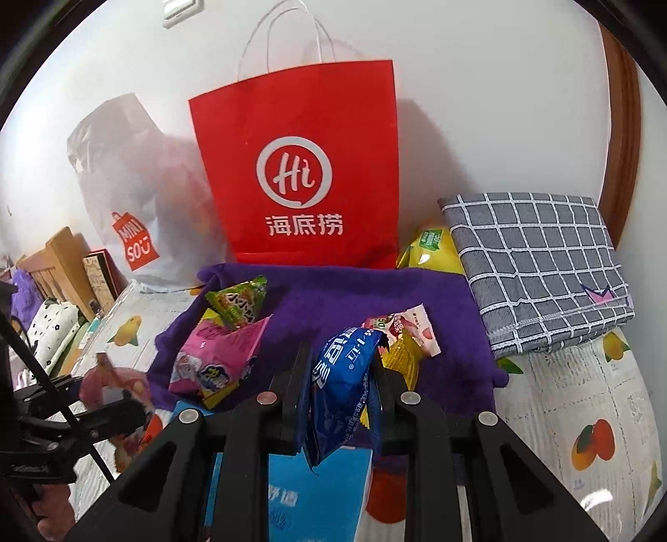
additional distance the stiff red paper bag seen at (299,167) beyond the glossy blue packet seen at (342,388): 16.1 cm
the point at (169,149) rearward offset from the point at (336,129): 4.8 cm
distance from camera to the folded grey checked cloth seen at (537,267): 26.6 cm
the fuzzy purple towel seen at (358,300) camera depth: 31.1 cm
the point at (290,88) camera distance: 19.4 cm
